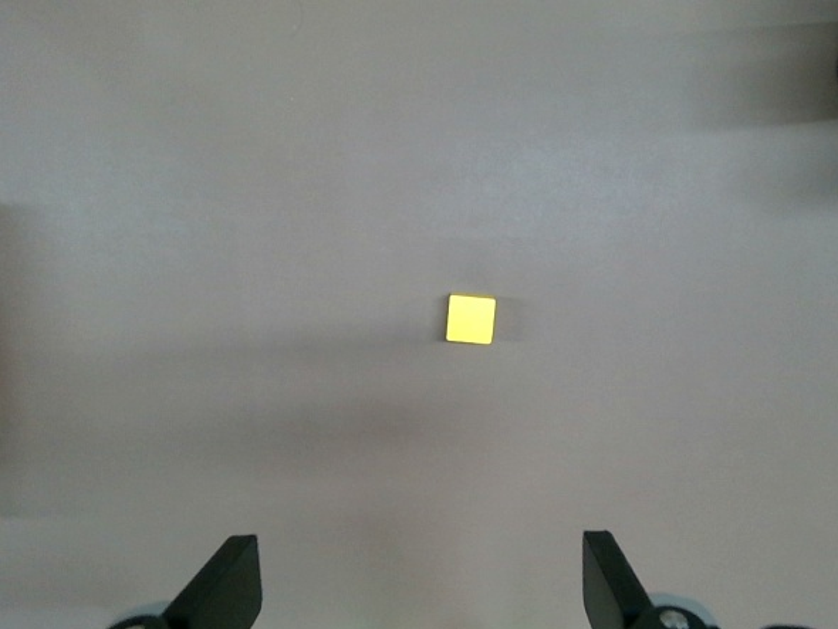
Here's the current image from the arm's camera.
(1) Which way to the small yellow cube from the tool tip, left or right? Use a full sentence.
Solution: With respect to the fingers, the small yellow cube is located on the right.
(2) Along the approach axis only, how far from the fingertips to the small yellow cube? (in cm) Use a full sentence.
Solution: The approach-axis offset between the TCP and the small yellow cube is 43.1 cm.
